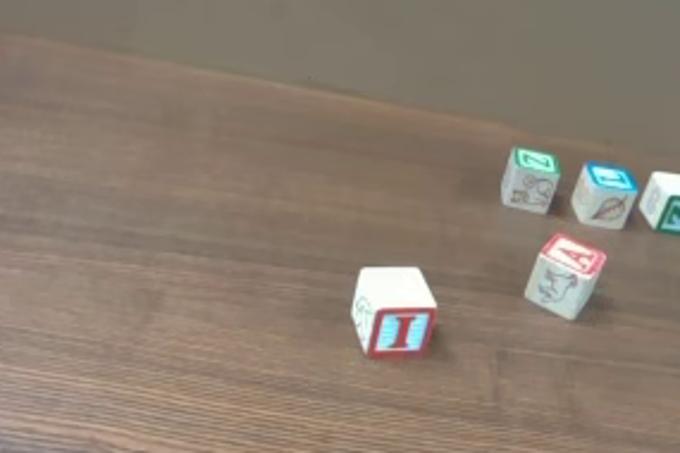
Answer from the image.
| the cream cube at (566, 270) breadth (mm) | 32 |
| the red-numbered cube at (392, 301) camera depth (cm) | 35 |
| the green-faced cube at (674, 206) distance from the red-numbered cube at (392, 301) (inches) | 10 |
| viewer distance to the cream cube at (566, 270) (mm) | 407 |
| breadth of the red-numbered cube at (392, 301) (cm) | 4 |
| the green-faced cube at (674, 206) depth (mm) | 513 |
